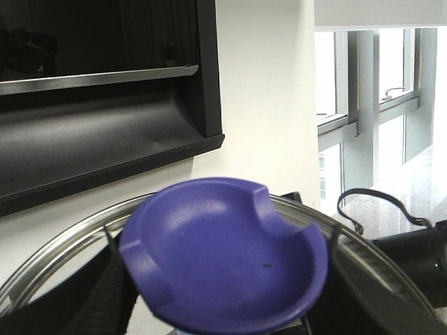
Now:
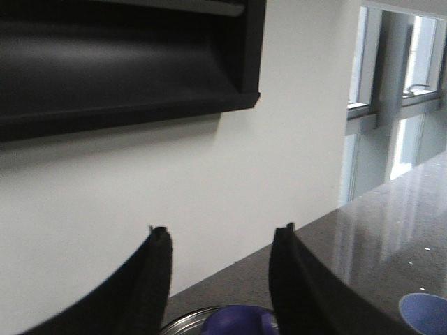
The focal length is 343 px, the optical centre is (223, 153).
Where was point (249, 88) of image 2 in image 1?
[213, 132]
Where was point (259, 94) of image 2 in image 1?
[224, 135]
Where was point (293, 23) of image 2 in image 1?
[251, 64]
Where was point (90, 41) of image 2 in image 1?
[63, 118]
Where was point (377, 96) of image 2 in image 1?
[354, 106]
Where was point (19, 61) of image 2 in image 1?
[1, 148]
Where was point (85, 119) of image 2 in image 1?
[64, 187]
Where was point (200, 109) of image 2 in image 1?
[170, 159]
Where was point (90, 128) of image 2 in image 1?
[70, 194]
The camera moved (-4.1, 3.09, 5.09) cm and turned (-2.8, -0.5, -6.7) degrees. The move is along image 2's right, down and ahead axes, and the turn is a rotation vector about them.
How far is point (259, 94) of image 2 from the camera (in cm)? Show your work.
Match in image 1: (224, 135)
Lens distortion: small
Without the rotation = (224, 135) rotated by (2.8, 0.5, 6.7) degrees = (230, 119)
Disparity in x = 230 − 259 = -29 px
Pixels from centre = 230 − 223 = 7 px
Depth = (focal length × move right − pixels from centre × move ahead) / disparity = (343 × (-4.1) − 7 × 5.09) / (-29) = (-1406.3 − 35.63) / (-29) = -1441.93 / (-29) = 49.7 cm
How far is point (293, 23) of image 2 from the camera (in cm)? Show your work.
Match in image 1: (251, 64)
Lens distortion: small
Without the rotation = (251, 64) rotated by (2.8, 0.5, 6.7) degrees = (266, 50)
Disparity in x = 266 − 293 = -27 px
Pixels from centre = 266 − 223 = 43 px
Depth = (focal length × move right − pixels from centre × move ahead) / disparity = (343 × (-4.1) − 43 × 5.09) / (-27) = (-1406.3 − 218.87) / (-27) = -1625.17 / (-27) = 60.2 cm
